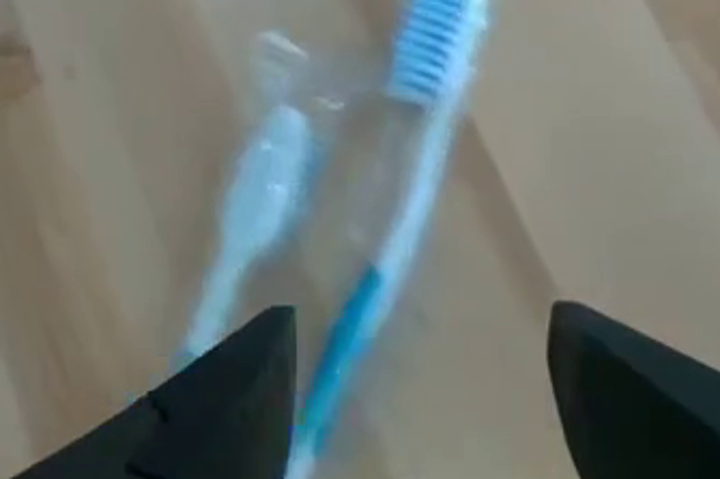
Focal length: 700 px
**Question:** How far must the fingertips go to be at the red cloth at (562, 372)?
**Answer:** I can't spot any red cloth.

**Question:** What vertical offset, in the gripper frame, lies between the wrapped blue-and-white plastic toothbrush at (418, 196) and the gripper's approach axis?
**Answer:** You need 0.011 m up.

